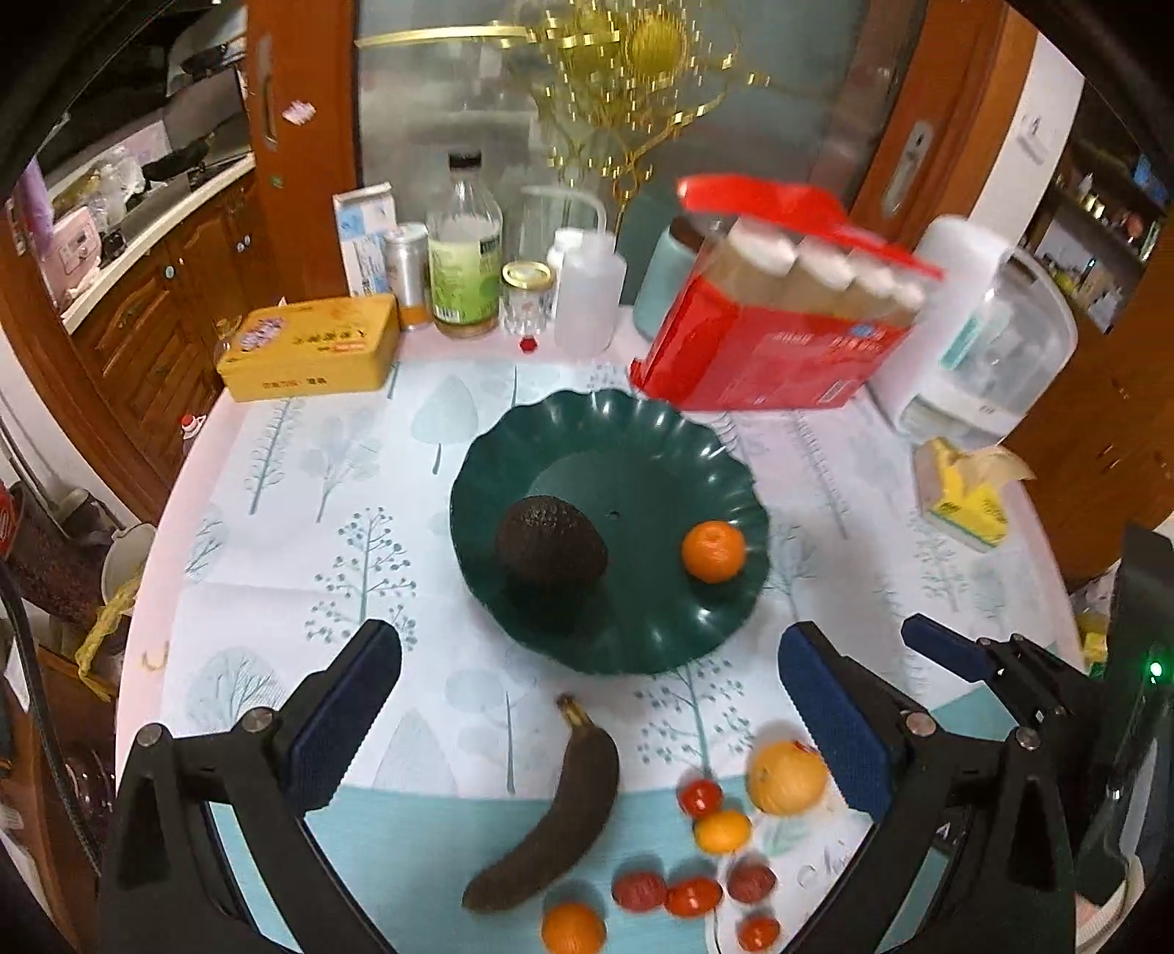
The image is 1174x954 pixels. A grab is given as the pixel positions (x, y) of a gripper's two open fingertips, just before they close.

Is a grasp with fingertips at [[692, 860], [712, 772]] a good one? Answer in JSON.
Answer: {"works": true}

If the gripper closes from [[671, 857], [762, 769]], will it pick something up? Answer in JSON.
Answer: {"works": false, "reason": "blocked"}

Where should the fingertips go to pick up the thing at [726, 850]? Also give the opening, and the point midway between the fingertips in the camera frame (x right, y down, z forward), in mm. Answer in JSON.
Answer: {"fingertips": [[694, 859], [721, 775]], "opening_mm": 60, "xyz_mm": [78, 201, 223]}

